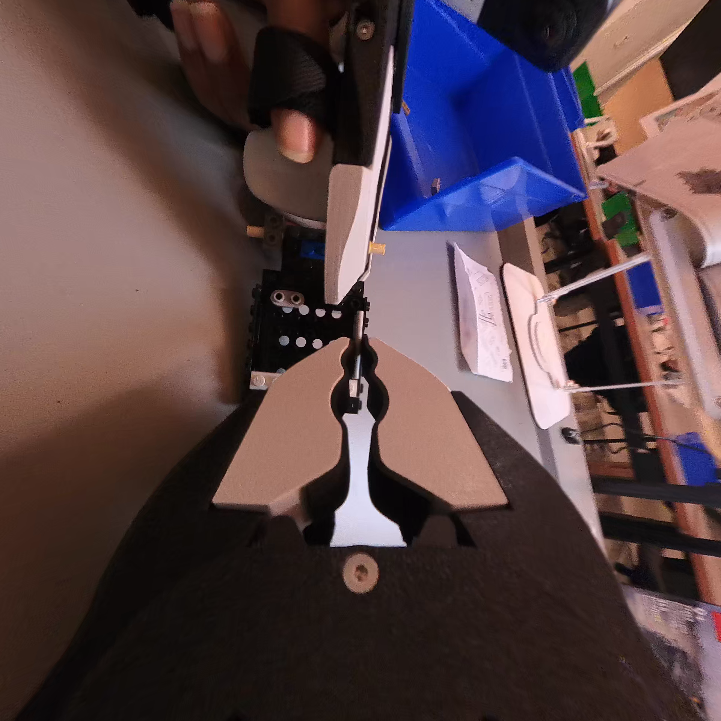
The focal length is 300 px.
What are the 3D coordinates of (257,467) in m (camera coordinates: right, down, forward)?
(-0.024, 0.025, 0.071)

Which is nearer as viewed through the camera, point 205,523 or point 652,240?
point 205,523

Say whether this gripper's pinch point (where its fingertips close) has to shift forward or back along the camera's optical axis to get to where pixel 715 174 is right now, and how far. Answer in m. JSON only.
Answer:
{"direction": "forward", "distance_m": 0.132}

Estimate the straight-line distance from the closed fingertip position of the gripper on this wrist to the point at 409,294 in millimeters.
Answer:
124

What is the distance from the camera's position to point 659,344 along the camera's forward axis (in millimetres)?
1406

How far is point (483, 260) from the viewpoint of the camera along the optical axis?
37.2cm

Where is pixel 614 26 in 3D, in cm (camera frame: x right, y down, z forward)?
(278.8, -367.2, 332.5)

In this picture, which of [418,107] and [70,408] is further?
[418,107]

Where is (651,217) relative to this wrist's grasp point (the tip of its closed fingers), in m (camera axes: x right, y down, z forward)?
(0.305, -0.142, 0.172)

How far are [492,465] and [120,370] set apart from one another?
130 millimetres

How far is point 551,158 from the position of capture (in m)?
0.363

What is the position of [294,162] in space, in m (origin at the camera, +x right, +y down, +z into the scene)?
(-0.026, -0.079, 0.121)

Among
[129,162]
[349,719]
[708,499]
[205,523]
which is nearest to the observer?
[349,719]

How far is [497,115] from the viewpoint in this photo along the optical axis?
384 mm

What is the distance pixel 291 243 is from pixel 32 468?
0.122m

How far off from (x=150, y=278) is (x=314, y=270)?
0.225 feet

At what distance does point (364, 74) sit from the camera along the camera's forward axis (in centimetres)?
9.9

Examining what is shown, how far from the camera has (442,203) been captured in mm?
207

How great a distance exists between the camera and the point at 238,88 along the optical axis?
132mm

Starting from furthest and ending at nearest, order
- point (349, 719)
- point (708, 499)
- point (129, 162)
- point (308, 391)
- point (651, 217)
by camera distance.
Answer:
point (708, 499)
point (651, 217)
point (129, 162)
point (308, 391)
point (349, 719)

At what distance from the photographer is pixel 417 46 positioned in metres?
0.312

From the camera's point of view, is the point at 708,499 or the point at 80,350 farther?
the point at 708,499

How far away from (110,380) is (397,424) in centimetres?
10.6

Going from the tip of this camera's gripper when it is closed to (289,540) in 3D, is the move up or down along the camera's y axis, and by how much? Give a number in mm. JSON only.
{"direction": "down", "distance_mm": 42}

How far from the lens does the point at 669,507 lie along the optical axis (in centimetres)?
123.5

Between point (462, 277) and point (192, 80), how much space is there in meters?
0.245

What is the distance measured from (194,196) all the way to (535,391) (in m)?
0.414
